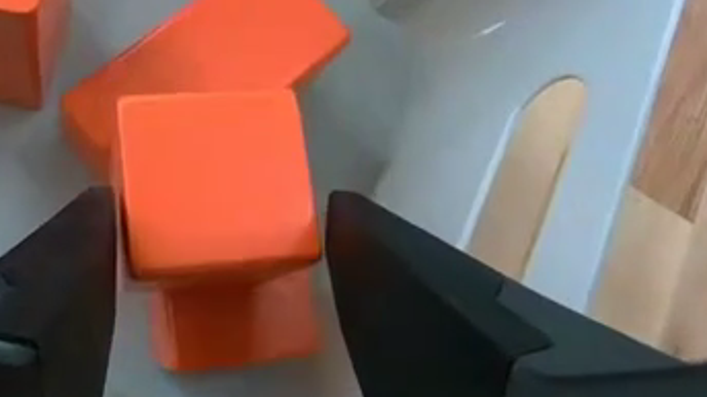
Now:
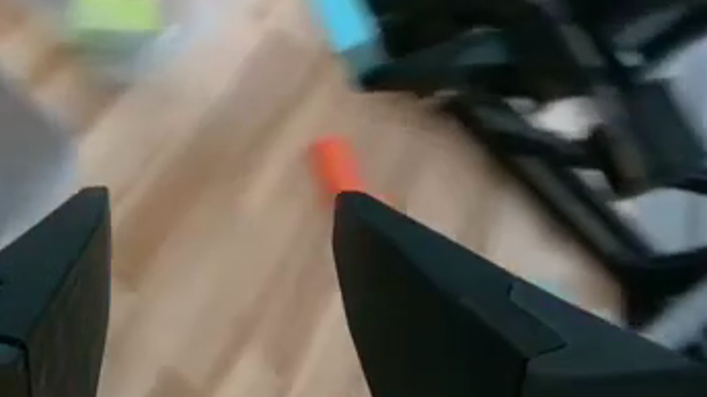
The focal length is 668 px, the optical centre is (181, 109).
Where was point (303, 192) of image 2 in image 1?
out of view
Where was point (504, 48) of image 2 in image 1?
out of view
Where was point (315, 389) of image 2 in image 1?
out of view
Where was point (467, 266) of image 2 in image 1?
on the gripper
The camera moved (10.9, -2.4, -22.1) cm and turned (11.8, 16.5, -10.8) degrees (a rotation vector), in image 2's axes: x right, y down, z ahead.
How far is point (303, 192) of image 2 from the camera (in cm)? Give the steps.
Match in image 1: out of view, so can't triangulate
Estimated depth: about 53.5 cm
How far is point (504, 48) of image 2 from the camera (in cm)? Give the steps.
Match in image 1: out of view, so can't triangulate
Estimated depth: about 28.4 cm
